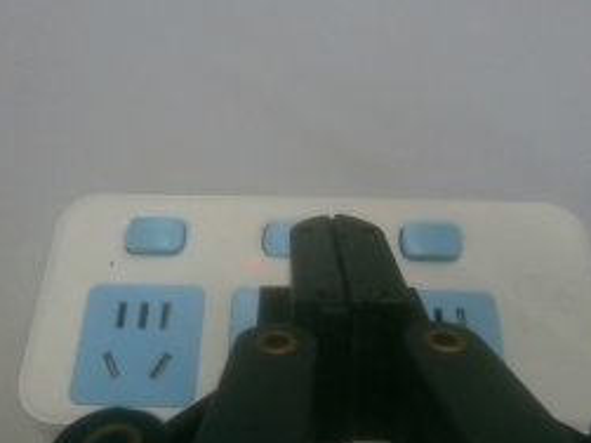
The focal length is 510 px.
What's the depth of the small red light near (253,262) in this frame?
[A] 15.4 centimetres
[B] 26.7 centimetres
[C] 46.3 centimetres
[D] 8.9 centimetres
A
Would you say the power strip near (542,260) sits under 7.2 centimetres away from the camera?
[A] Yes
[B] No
B
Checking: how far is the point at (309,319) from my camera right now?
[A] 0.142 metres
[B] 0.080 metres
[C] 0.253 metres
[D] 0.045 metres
B
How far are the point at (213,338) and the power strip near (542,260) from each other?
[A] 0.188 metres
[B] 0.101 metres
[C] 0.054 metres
B
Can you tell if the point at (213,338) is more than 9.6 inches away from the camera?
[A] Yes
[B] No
B
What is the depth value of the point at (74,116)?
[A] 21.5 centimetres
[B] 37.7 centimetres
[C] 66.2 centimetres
A
